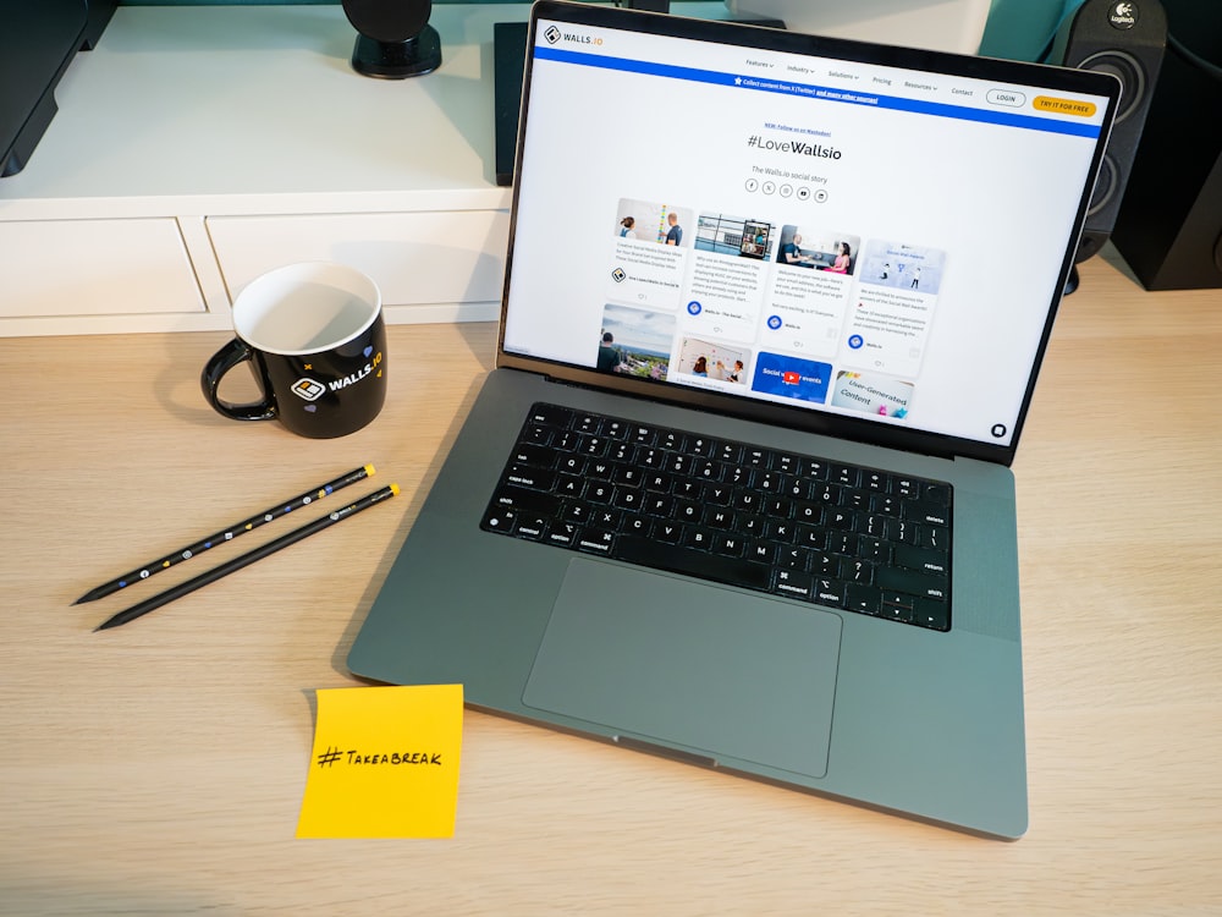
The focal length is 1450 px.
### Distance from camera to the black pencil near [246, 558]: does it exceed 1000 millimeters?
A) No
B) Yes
A

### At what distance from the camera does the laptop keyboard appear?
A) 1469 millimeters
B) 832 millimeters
B

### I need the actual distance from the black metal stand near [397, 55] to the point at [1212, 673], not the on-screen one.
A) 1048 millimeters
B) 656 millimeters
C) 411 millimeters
B

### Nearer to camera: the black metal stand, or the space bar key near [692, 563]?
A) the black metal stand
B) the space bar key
B

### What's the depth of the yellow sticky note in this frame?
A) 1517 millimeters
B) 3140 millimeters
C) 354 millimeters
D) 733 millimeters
D

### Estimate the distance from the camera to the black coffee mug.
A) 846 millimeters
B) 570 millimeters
A

